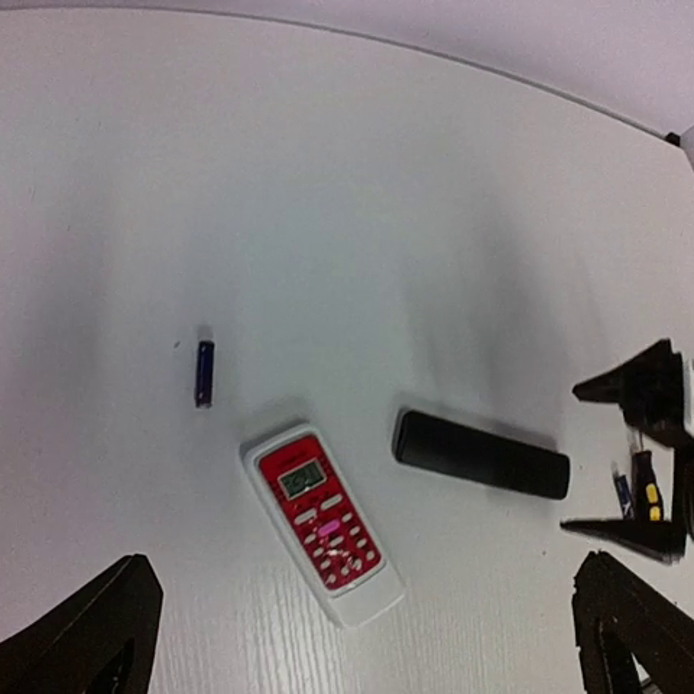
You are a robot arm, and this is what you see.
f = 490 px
Prompt: What's the depth to the black remote @ (434, 444)? Use inches. Tell me briefly.
Response: Roughly 13.3 inches.

Prompt: What left-right shift would put the TCP in line with the black remote @ (434, 444)? Use inches. Tell me briefly.
Response: Just about 1.9 inches right.

